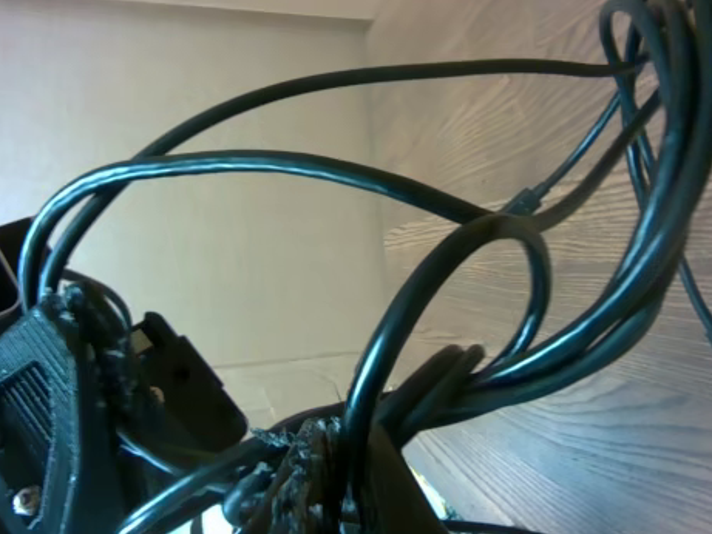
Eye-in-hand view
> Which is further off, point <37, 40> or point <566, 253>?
point <37, 40>
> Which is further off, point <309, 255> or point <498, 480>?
point <309, 255>
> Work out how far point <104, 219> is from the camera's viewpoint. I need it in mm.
865 mm
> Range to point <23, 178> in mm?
839 mm
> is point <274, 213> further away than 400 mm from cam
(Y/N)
Y
